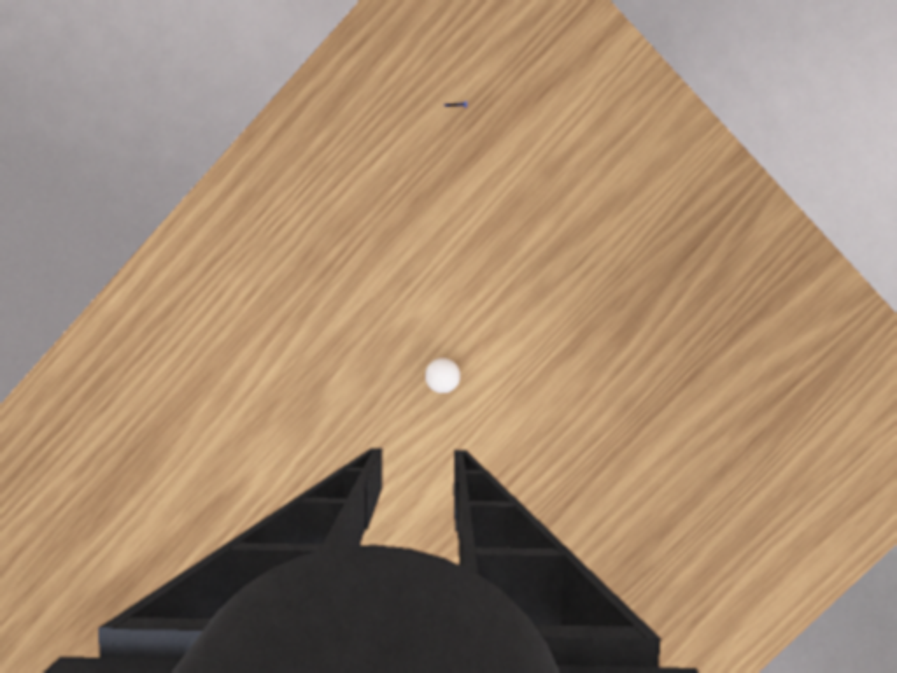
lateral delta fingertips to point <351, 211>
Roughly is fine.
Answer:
left: 10 centimeters
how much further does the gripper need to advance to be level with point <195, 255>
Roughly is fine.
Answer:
~30 centimeters
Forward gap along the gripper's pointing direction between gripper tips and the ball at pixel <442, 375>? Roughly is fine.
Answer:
~27 centimeters
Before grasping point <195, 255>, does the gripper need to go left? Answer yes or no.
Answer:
yes
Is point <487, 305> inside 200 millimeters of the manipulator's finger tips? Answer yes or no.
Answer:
no
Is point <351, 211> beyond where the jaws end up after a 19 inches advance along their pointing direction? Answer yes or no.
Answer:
no
